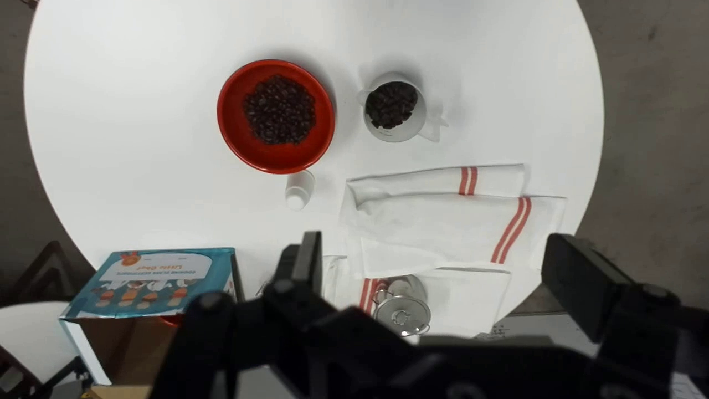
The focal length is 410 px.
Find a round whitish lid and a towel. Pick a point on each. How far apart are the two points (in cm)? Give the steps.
Round whitish lid: at (402, 312), depth ≈ 68.3 cm
Towel: at (429, 218), depth ≈ 67.1 cm
Offset across the image ≈ 16.5 cm
Depth offset = 68.3 - 67.1 = 1.2 cm
Total distance = sqrt(offset across the image^2 + depth offset^2) = sqrt(16.5^2 + 1.2^2) = 16.5 cm
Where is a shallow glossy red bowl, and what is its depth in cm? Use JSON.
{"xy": [281, 158], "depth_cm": 61.6}
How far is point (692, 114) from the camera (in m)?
1.37
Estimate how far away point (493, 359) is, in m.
0.09
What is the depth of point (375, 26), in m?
0.55
